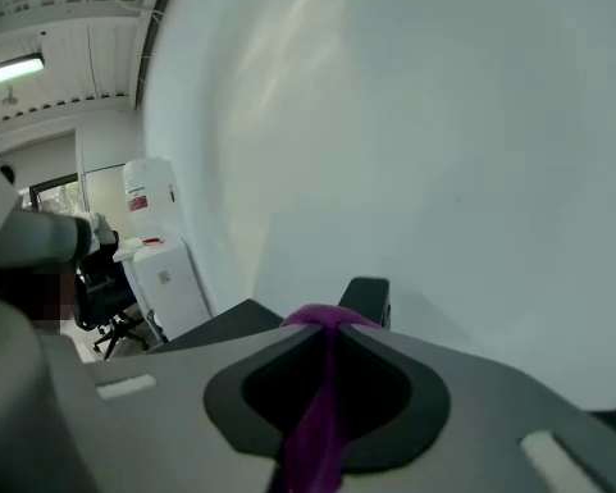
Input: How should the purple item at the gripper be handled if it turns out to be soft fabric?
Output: Grip it gently, without snagging it.
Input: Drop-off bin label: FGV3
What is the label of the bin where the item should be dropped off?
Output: The drop-off bin's label is FGV3.
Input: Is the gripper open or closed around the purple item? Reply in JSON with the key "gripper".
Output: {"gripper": "closed"}
Input: i need the depth for the spot at 366,293
A rough figure will do. Write numbers in words.
Output: Six inches
Input: Seen from the camera, which is farther off, point 416,65 or point 191,269?
Output: Point 191,269
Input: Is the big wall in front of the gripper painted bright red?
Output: No, it's a pale whitish colour.
